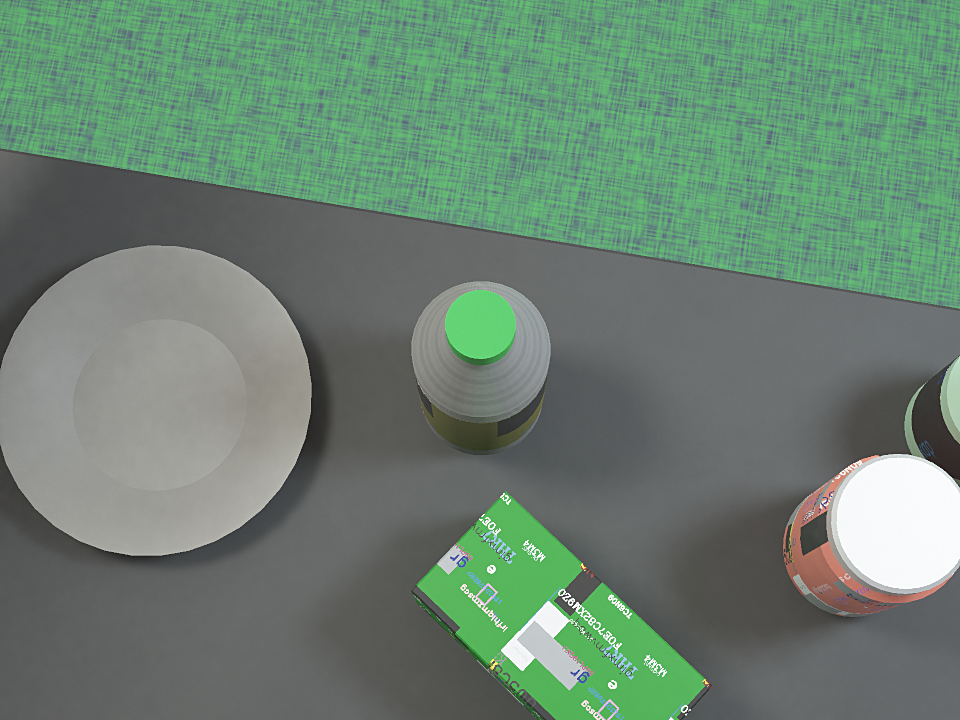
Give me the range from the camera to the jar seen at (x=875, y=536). 74 centimeters
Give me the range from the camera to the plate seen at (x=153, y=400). 87 centimeters
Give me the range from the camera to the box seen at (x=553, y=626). 78 centimeters
